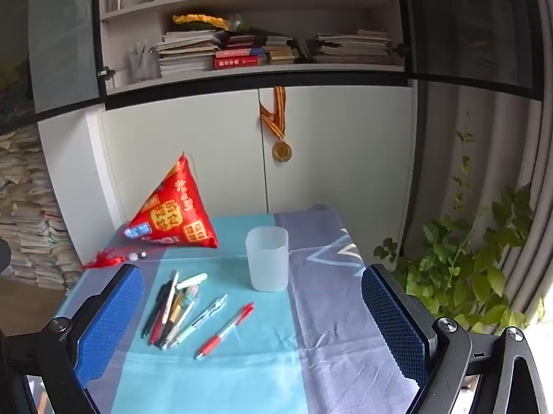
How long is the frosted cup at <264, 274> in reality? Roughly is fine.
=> Somewhere around 11 centimeters.
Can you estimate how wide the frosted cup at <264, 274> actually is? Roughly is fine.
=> It measures about 7 centimeters.
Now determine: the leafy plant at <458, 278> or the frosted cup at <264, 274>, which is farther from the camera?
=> The leafy plant is the more distant one.
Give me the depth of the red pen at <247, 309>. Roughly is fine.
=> Somewhere near 42 centimeters.
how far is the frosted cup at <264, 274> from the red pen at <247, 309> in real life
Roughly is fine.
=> Close to 6 centimeters.
